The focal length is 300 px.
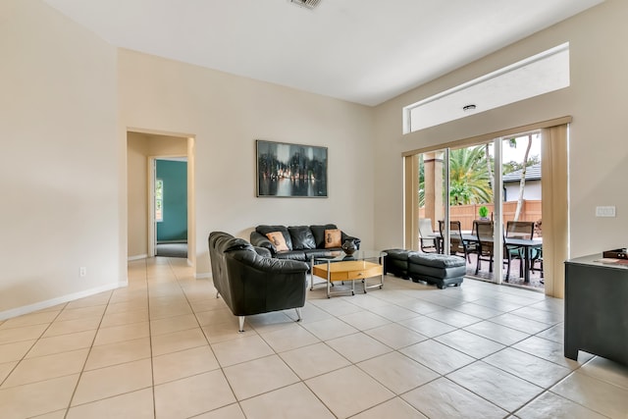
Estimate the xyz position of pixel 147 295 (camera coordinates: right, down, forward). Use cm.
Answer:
(-234, 121, 418)

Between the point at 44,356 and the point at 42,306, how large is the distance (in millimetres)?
1605

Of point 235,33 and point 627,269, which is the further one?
point 235,33

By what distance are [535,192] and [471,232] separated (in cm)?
162

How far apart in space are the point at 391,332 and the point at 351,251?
186 cm

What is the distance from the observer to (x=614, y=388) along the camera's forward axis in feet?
6.55

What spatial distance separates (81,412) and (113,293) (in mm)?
2929

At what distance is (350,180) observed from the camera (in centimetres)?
691

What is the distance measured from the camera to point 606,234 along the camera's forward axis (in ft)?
11.7

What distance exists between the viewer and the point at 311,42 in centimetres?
443

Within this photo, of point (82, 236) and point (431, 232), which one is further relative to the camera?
point (431, 232)

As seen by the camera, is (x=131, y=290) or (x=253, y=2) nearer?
(x=253, y=2)

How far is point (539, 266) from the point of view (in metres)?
5.82

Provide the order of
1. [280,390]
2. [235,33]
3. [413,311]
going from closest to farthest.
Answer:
1. [280,390]
2. [413,311]
3. [235,33]

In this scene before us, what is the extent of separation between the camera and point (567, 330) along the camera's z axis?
7.96ft

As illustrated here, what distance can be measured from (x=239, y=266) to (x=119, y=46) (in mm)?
4179

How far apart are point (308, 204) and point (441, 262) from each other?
9.45ft

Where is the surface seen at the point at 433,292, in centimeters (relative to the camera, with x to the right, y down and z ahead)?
(173, 121, 432)

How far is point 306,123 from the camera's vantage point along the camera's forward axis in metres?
6.32

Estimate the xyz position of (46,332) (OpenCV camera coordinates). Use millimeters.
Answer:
(-2648, 1214, 2947)

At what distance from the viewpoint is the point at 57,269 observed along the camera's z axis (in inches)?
149

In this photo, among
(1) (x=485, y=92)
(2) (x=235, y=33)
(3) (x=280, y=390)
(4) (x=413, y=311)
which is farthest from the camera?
(1) (x=485, y=92)

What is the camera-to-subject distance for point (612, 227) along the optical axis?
3.54 meters
